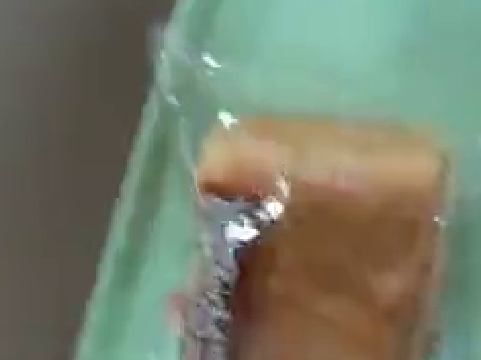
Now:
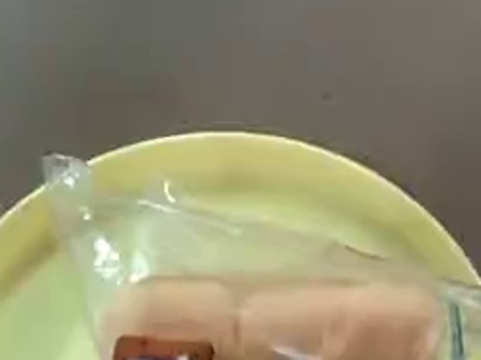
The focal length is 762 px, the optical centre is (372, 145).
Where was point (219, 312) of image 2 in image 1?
moved
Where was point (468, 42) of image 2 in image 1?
out of view
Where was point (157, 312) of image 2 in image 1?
moved
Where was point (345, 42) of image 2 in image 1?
out of view
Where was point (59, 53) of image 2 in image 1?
out of view
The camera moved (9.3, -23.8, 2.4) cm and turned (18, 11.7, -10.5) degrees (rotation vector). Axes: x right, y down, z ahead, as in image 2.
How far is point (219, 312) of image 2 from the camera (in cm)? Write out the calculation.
In image 1: it moved, so can't triangulate
Depth ≈ 14.6 cm
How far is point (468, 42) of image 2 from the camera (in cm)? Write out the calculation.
In image 1: out of view, so can't triangulate
Depth ≈ 26.7 cm
